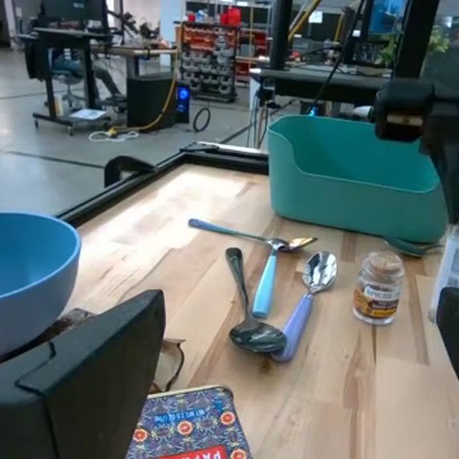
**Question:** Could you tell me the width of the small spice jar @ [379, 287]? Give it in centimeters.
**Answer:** 3.7

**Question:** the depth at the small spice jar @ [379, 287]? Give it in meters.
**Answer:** 0.357

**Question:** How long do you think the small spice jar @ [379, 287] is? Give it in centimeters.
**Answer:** 6.5

